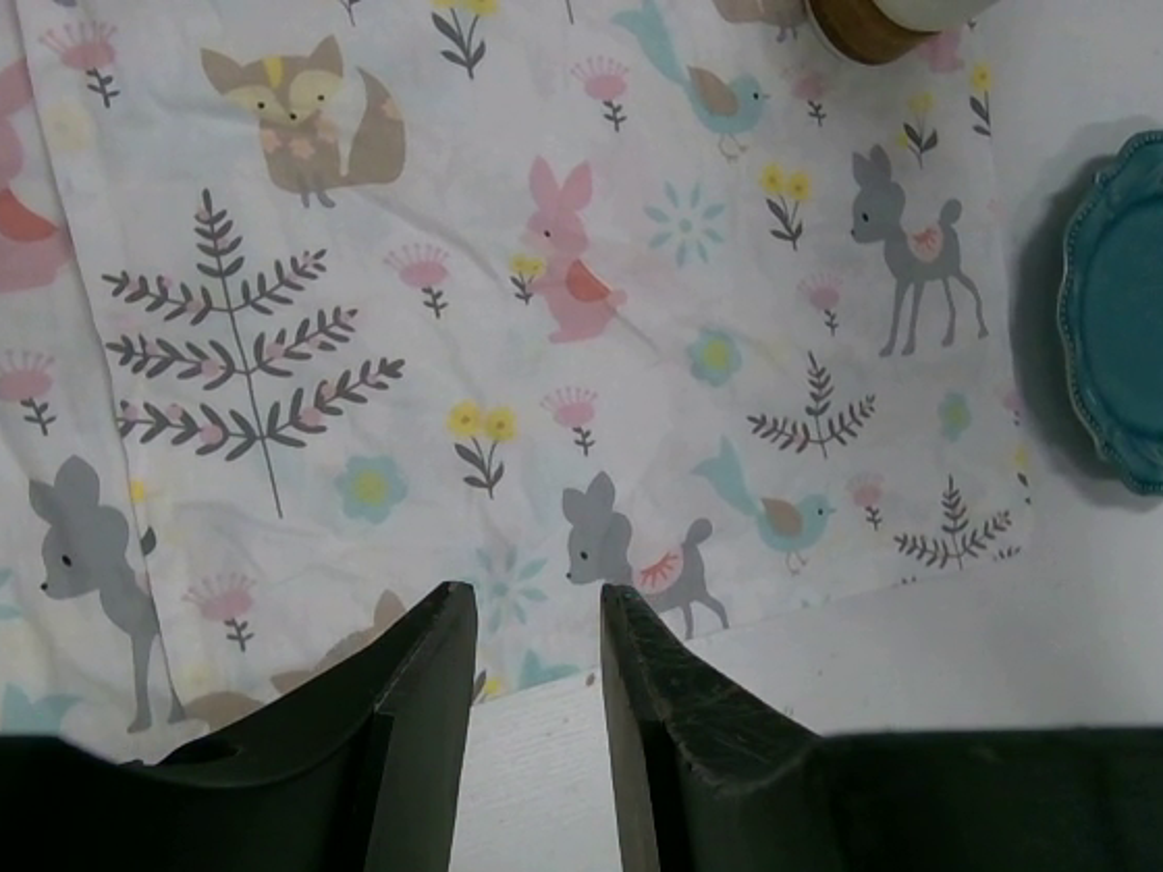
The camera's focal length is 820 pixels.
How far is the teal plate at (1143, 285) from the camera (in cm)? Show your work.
Physical size ≈ 18.9 cm
Edge pixels: (1141, 133), (1141, 491)
Apparent size = 491 − 133 = 358 px
Depth = focal length × physical size / apparent size = 820 × 18.9 / 358 = 43.3 cm
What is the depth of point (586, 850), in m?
0.361
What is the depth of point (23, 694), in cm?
27.8
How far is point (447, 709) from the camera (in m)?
0.128
